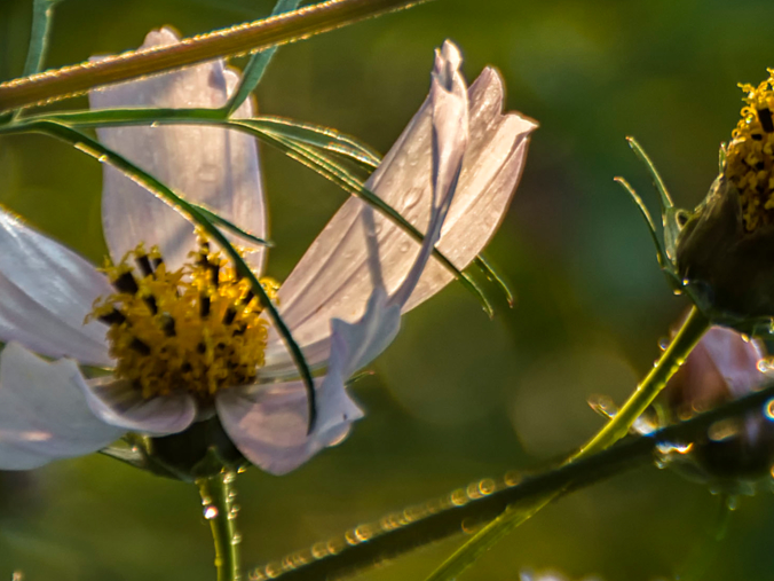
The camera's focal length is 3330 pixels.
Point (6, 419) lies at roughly 24.8 centimetres from the camera.
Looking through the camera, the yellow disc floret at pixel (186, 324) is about 26.9 centimetres away.
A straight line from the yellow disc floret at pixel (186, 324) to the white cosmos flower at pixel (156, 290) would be 0.8 centimetres long.
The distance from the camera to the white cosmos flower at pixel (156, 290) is 27.7 centimetres.
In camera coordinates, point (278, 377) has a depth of 27.3 centimetres.
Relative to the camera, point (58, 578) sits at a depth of 41.9 centimetres.
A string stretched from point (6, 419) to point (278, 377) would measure 3.1 centimetres.
